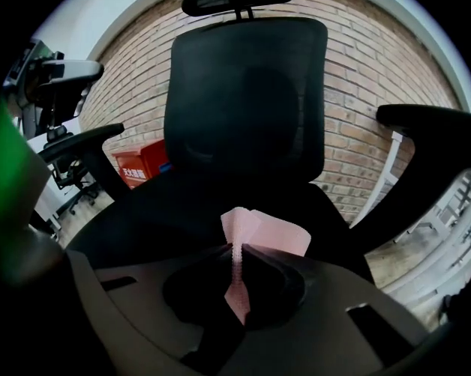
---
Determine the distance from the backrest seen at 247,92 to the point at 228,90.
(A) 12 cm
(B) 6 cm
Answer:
B
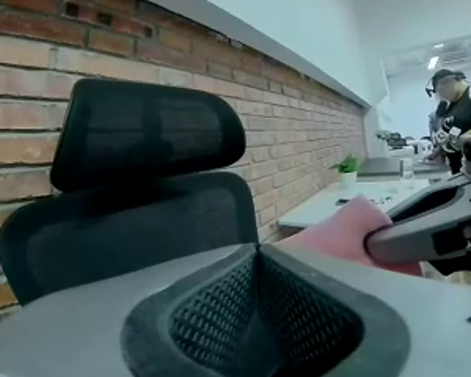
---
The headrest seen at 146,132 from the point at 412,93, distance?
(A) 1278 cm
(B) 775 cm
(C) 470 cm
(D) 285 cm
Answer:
C
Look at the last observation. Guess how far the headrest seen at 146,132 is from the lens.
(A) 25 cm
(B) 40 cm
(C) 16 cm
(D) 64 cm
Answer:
B
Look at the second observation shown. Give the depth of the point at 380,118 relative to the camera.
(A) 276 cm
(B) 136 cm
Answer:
A
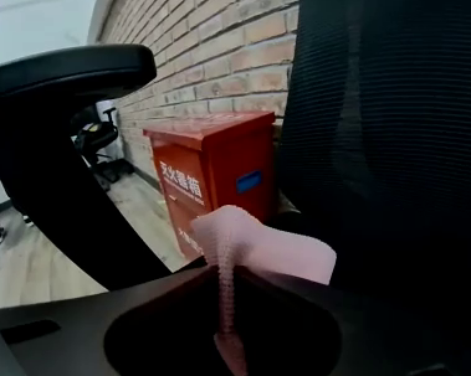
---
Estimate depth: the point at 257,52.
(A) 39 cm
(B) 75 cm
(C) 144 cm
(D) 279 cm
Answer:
A
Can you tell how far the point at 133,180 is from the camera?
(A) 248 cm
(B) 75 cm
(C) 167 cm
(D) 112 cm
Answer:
C
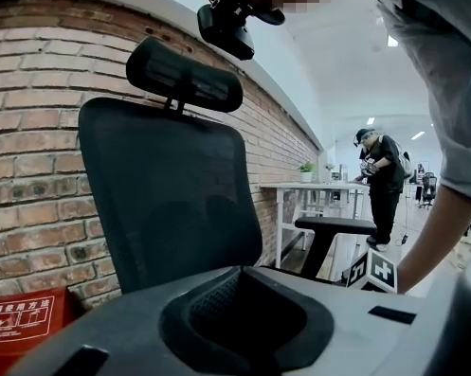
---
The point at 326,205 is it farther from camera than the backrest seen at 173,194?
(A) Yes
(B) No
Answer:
A
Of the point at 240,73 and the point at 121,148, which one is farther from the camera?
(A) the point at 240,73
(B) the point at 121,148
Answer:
A
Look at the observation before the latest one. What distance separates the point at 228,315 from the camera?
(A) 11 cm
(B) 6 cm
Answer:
A
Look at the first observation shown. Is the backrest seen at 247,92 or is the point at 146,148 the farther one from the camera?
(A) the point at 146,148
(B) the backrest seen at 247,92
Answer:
A
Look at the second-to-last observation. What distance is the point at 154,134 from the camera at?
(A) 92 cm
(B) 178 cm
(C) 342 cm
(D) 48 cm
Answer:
D
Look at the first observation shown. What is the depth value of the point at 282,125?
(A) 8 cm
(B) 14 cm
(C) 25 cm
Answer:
C
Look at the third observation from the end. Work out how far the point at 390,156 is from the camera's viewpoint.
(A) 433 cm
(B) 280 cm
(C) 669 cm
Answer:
B
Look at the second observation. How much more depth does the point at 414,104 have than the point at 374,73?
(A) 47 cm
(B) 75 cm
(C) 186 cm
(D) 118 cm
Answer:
B
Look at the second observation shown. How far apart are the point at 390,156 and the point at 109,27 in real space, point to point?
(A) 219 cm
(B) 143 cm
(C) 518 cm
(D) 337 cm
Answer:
D
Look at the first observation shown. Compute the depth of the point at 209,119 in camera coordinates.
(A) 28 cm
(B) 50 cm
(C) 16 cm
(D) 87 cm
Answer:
A
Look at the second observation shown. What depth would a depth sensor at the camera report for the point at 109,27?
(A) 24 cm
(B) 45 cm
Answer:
B
